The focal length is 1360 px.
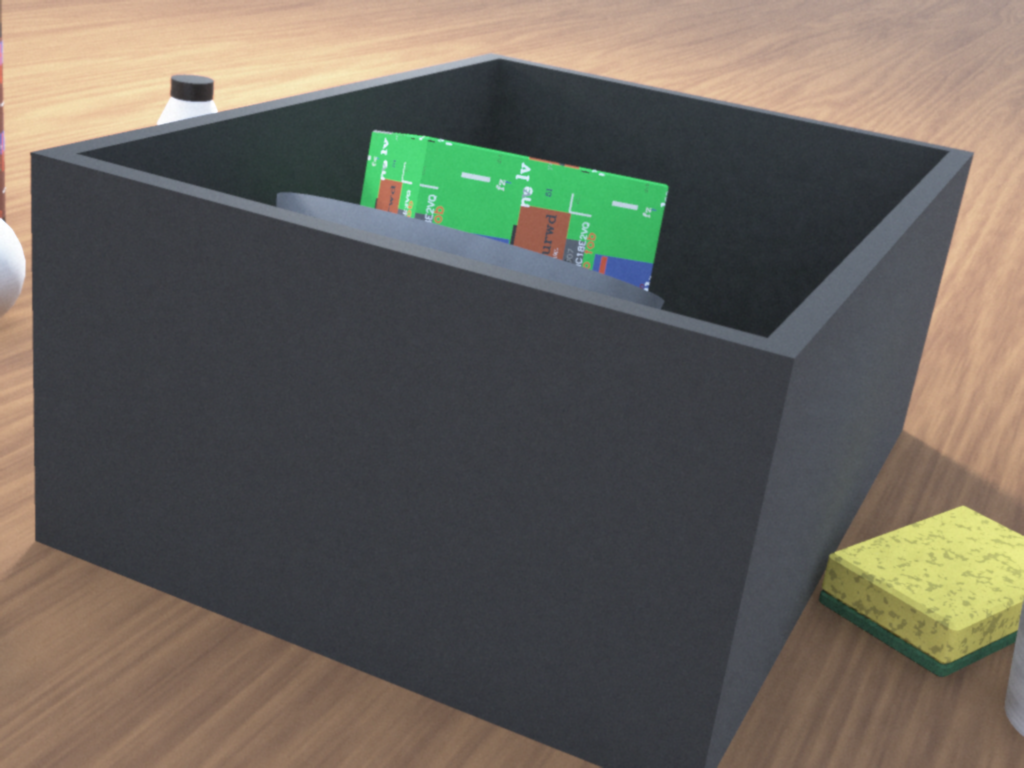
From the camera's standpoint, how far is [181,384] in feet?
1.713

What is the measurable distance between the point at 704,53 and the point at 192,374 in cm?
175.7

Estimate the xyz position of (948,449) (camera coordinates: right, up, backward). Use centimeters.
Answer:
(25.6, -3.8, -80.1)

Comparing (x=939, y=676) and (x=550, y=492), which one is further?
(x=939, y=676)

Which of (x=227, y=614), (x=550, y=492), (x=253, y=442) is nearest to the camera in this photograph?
(x=550, y=492)

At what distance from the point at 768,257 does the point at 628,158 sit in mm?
104

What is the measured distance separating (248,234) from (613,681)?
20.4 centimetres

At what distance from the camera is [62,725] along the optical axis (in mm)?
476

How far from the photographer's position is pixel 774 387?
1.375 feet

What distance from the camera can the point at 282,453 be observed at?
51.1cm

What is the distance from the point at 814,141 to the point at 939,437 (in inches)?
7.60

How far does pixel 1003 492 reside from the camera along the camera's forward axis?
0.754 metres

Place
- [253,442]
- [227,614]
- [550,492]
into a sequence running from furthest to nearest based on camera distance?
[227,614]
[253,442]
[550,492]

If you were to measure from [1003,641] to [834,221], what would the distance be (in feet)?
0.927

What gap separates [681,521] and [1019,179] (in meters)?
1.247

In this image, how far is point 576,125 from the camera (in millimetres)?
838

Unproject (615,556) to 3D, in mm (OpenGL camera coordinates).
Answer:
(35, -58, -462)

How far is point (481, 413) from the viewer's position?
1.534 ft

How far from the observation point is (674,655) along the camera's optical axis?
0.464m

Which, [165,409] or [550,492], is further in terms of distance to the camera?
[165,409]

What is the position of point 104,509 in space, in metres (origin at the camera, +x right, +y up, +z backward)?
(-0.167, -0.052, -0.561)

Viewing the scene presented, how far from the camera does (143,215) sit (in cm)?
50.5
